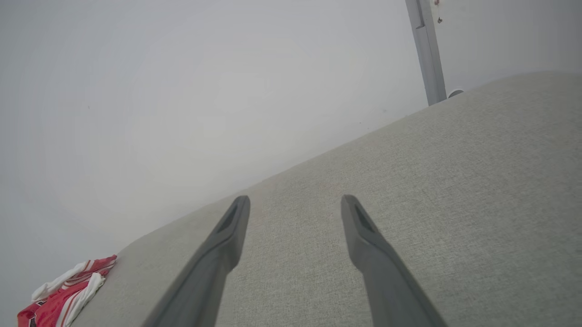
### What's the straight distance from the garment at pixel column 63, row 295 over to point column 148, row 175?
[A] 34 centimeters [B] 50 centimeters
[A]

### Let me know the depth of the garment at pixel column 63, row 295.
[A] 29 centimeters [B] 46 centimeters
[B]

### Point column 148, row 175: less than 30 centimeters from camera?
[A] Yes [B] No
[B]

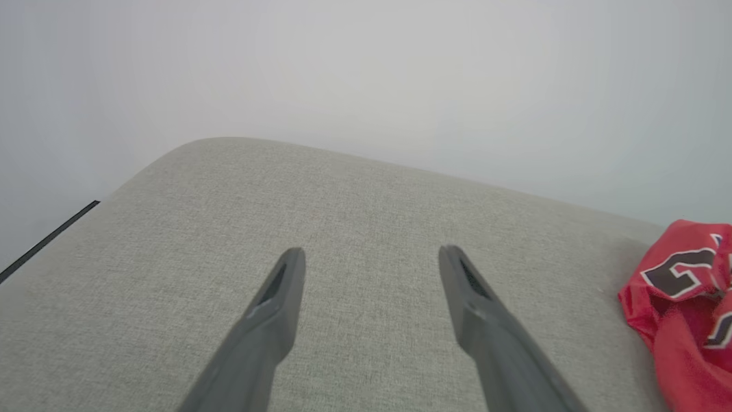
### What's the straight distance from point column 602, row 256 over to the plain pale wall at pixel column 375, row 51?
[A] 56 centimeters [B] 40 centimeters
[B]

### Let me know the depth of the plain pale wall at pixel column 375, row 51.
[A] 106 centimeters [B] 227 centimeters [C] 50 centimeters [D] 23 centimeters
[C]

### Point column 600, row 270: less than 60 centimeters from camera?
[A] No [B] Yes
[B]

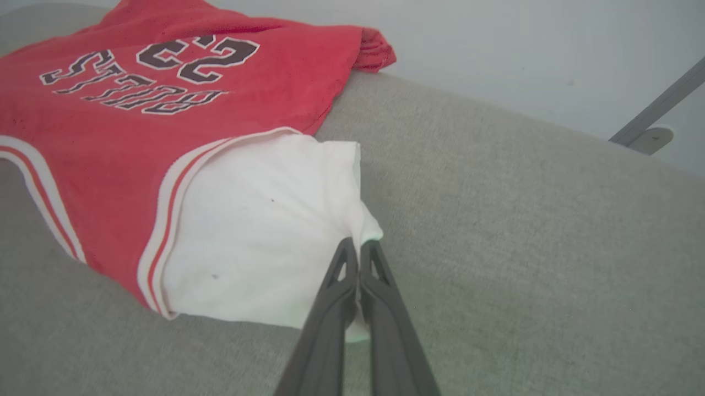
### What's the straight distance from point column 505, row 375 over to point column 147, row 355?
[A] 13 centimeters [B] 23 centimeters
[B]

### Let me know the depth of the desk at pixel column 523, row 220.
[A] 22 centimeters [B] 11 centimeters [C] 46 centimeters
[A]

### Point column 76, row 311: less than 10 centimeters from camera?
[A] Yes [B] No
[B]

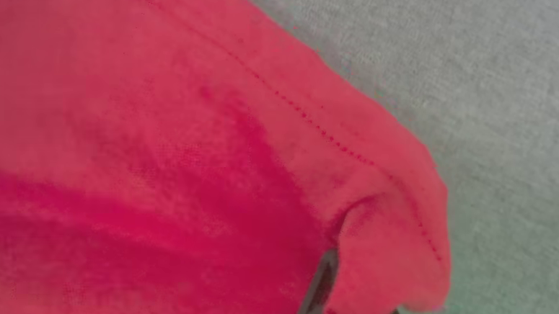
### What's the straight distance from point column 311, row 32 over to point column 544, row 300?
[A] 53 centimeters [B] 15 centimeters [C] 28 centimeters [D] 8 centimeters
[B]

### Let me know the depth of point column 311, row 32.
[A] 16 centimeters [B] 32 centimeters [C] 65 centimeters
[A]

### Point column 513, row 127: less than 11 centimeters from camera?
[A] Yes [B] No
[B]

